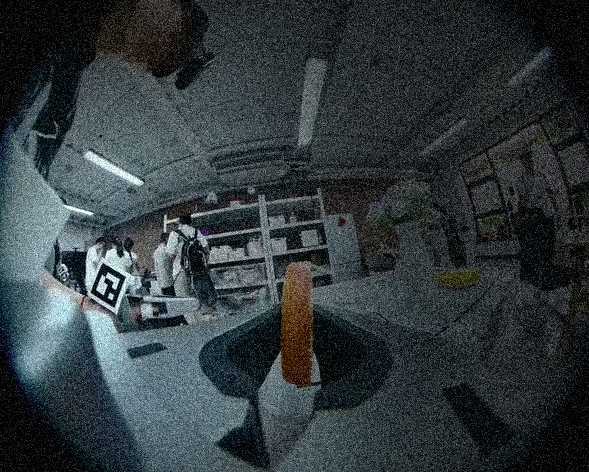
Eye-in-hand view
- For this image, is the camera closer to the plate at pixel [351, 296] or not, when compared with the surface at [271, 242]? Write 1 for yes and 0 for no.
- 1
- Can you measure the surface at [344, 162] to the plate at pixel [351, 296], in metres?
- Around 3.41 m.
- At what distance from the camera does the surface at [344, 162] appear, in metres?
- Around 3.06 m.
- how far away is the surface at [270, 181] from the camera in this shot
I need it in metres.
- Around 2.84 m.
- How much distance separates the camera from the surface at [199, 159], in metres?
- Around 1.90 m.
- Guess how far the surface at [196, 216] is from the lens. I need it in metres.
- Around 2.16 m.
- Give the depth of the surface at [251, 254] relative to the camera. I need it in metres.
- Around 2.21 m.
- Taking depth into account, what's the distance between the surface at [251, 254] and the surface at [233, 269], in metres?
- Around 0.38 m.
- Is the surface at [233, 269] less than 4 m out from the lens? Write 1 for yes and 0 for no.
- 1
